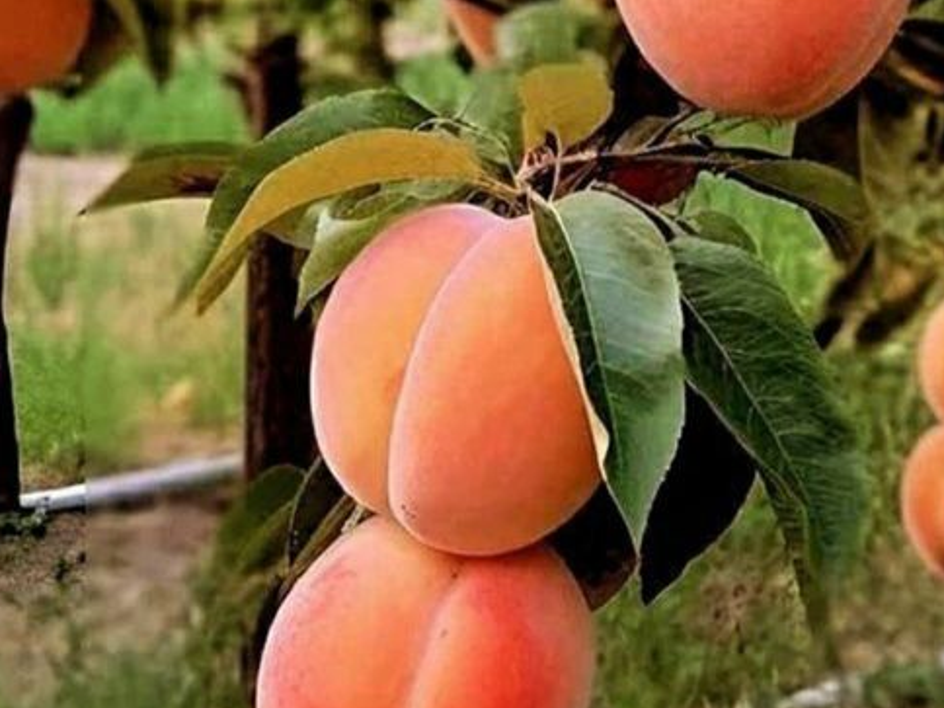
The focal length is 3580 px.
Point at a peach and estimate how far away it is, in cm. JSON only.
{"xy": [453, 383], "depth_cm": 81.0}
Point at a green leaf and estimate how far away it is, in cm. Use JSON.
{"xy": [619, 336], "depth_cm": 78.0}
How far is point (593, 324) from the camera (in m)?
0.780
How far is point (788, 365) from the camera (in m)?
0.828
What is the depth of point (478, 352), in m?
0.812
